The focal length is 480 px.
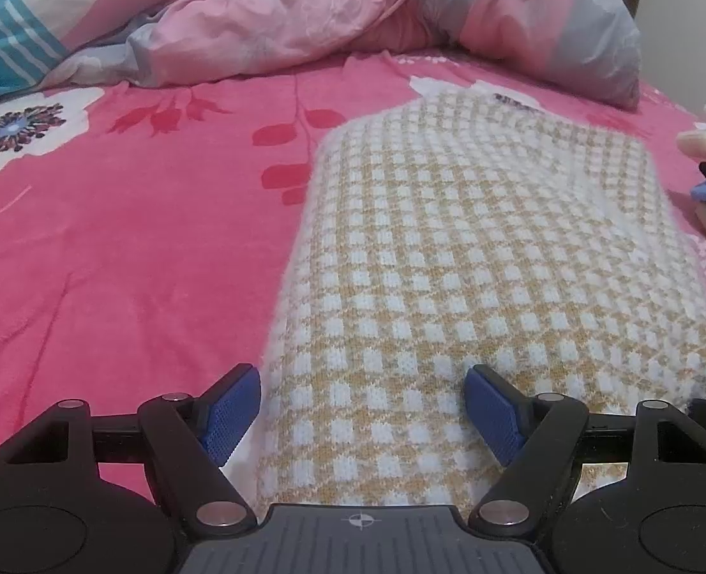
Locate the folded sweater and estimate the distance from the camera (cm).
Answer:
(489, 251), 18.1 cm

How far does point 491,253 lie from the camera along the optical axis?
0.180 metres

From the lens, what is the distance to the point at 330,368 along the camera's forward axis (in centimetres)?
14.0

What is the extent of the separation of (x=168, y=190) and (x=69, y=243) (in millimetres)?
89

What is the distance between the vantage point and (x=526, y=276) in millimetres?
170

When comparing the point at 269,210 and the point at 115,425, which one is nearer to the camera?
the point at 115,425

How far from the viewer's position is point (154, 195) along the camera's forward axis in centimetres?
32.6

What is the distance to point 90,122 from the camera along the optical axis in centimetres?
42.0

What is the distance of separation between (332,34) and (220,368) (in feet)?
1.659

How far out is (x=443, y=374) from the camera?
142 mm

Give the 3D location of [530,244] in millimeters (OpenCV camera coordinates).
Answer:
(72, -17, 185)

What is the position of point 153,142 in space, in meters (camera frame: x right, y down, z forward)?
(-0.183, -0.129, 0.395)

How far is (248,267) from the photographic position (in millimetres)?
272

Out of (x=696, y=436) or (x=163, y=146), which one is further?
(x=163, y=146)

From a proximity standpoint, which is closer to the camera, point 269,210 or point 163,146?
point 269,210

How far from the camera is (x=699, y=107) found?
136.8 cm

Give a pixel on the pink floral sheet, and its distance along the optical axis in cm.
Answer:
[74,258], 26.1 cm

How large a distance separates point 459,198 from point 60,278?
8.98 inches

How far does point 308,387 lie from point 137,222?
8.68 inches
